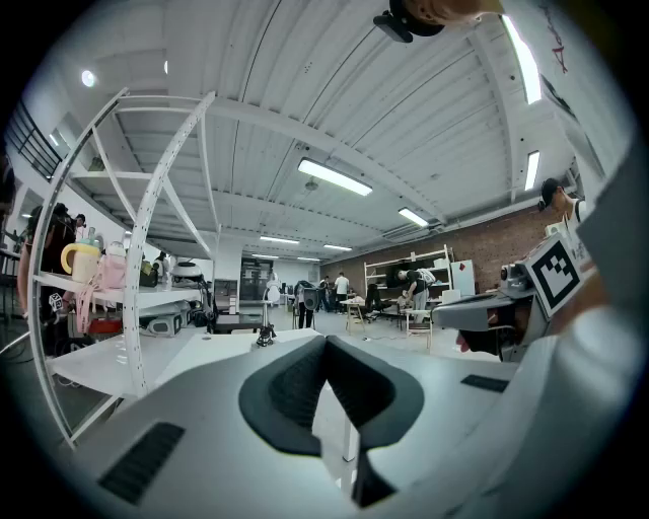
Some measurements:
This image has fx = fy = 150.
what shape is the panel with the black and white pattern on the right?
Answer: it's a square, tilted a bit.
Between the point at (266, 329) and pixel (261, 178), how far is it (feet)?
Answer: 8.4 ft
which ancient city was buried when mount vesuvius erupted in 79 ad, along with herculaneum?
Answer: pompeii
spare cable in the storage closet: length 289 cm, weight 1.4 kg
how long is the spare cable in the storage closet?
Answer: 289 cm
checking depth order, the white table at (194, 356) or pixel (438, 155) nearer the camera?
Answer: the white table at (194, 356)
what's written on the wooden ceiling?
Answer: the ceiling isn't wood, it's white ribbed panels, and i don't see any writing on it.
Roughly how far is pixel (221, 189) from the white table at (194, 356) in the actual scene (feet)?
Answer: 10.0 ft
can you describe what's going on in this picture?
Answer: it's a wide fisheye view of a big workshop-like room, with a gripper in the foreground. a white metal shelf full of odds and ends stands on the left, and several people are around tables further back. long lights hang from a white ceiling, and there's a brick wall on the right.
